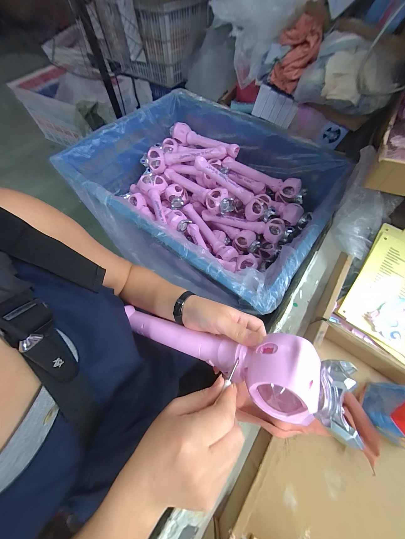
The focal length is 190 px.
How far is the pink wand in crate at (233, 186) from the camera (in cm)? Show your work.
Edge pixels: (200, 156), (261, 218)
True size ≈ 33.7 cm
Size in the image = √((261 − 200)² + (218 − 156)²) = 87 px
Distance from the camera = focal length × true size ÷ size in the image = 190 × 33.7 ÷ 87 = 73.6 cm
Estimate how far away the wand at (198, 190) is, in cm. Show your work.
Edge pixels: (167, 168), (223, 213)
True size ≈ 30.4 cm
Size in the image = √((223 − 167)² + (213 − 168)²) = 72 px
Distance from the camera = focal length × true size ÷ size in the image = 190 × 30.4 ÷ 72 = 80.2 cm
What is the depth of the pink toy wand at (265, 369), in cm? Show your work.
Edge pixels: (126, 315), (358, 432)
True size ≈ 36.6 cm
Size in the image = √((358 − 126)² + (432 − 315)²) = 260 px
Distance from the camera = focal length × true size ÷ size in the image = 190 × 36.6 ÷ 260 = 26.7 cm
